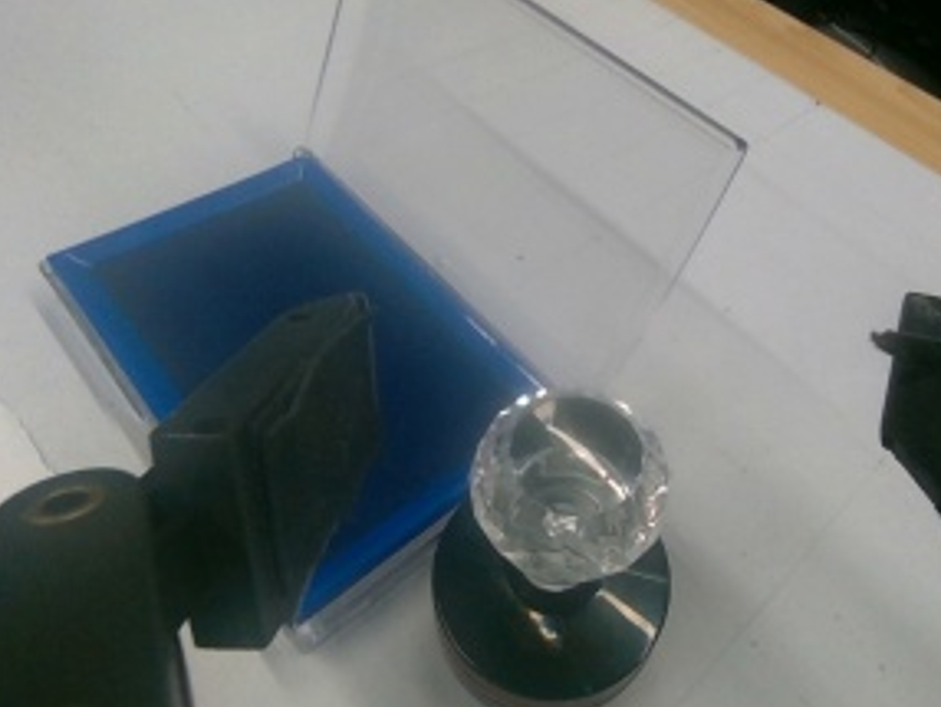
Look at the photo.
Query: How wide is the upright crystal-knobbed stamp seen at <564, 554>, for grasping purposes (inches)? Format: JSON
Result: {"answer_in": 1.3}
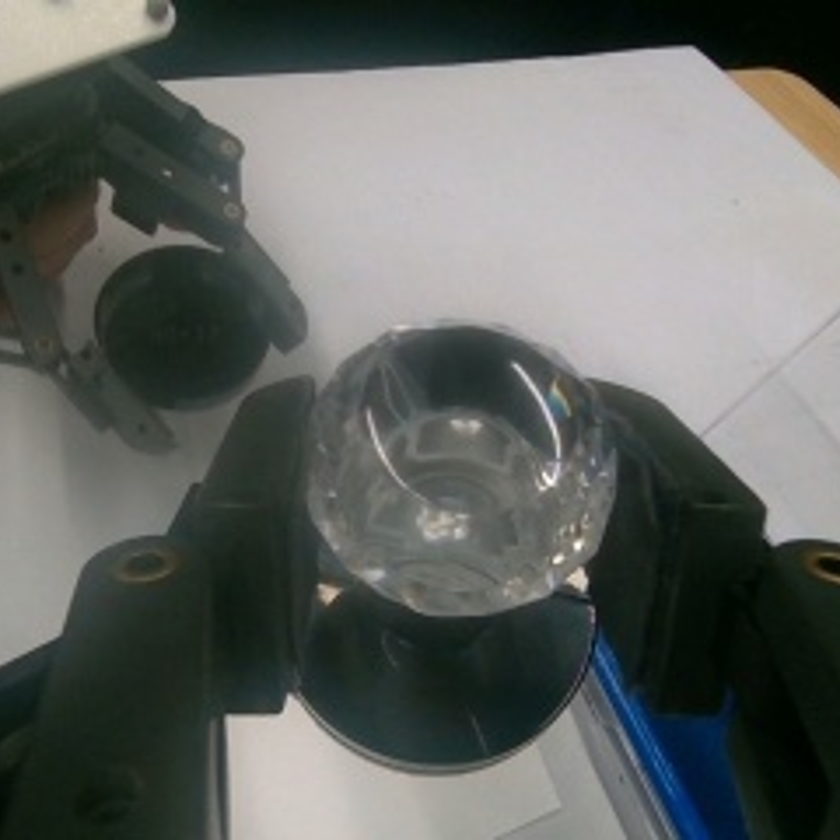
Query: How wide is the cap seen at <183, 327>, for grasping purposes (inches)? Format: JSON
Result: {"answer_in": 2.1}
